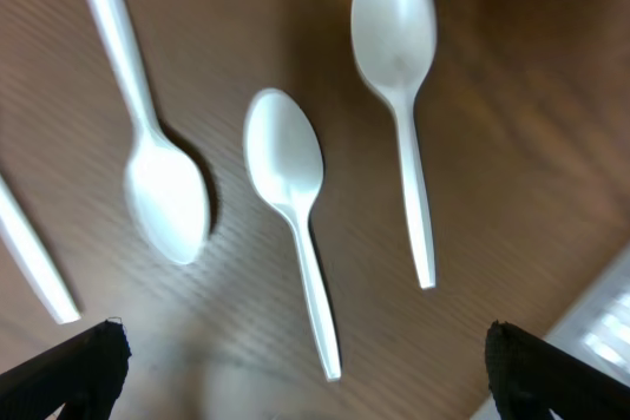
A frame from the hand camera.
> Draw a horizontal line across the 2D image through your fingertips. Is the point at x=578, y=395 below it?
yes
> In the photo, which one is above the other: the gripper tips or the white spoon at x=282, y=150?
the white spoon at x=282, y=150
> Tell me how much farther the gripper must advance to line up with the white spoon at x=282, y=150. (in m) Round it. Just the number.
0.12
